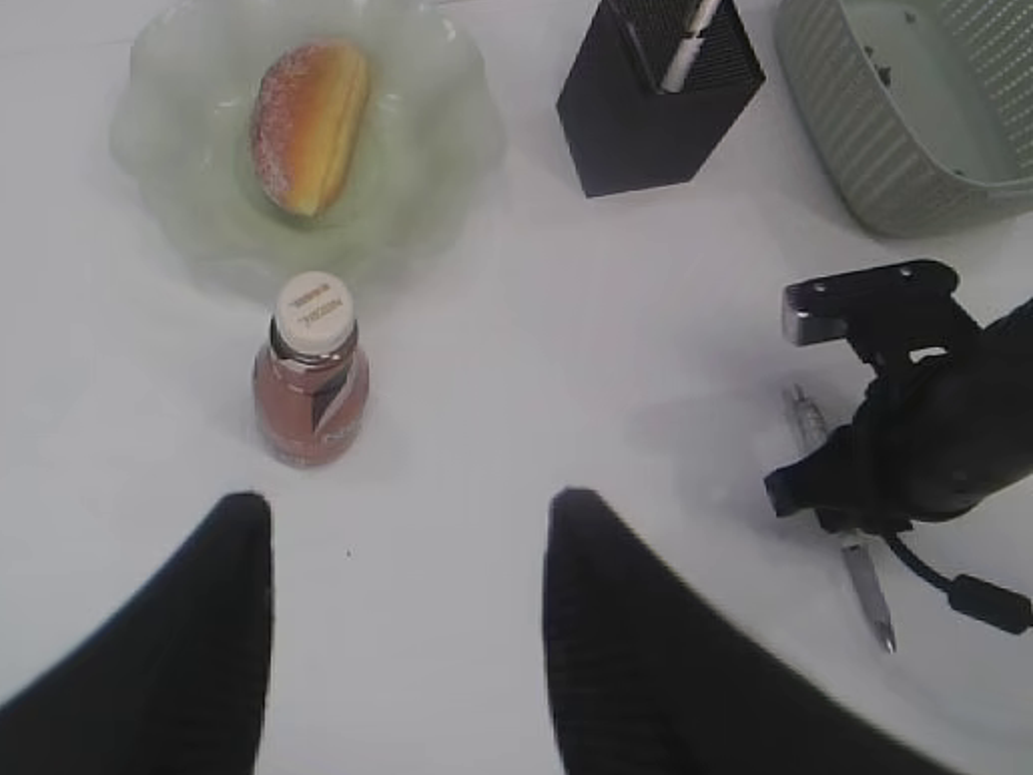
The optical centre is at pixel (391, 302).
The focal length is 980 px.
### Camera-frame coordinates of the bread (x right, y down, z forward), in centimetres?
(-4.5, -11.6, 55.3)

